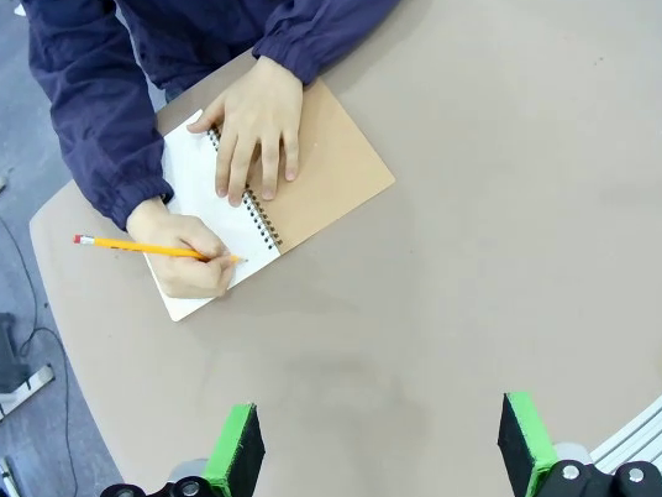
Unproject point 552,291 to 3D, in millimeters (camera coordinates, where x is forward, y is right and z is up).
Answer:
(400, 217, -40)

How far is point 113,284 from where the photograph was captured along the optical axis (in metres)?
0.491

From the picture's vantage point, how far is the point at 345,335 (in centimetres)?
43.0

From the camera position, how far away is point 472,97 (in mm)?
451

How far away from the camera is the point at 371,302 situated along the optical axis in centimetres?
43.2

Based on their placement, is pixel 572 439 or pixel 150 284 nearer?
pixel 572 439

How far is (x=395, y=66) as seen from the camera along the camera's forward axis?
474 mm

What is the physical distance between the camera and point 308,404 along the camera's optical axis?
0.425 meters

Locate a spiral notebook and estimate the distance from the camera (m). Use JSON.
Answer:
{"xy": [321, 183], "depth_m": 0.462}

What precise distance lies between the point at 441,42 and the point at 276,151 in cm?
23.1

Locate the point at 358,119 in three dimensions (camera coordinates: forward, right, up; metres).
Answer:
(0.469, 0.030, 0.139)

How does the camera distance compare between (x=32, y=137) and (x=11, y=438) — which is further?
(x=32, y=137)

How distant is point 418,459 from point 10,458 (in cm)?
195.6

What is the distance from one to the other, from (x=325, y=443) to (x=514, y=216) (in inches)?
11.54

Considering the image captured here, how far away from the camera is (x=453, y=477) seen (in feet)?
1.263

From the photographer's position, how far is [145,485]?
441 millimetres

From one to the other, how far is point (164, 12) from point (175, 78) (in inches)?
8.07

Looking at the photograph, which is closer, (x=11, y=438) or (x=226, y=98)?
(x=226, y=98)
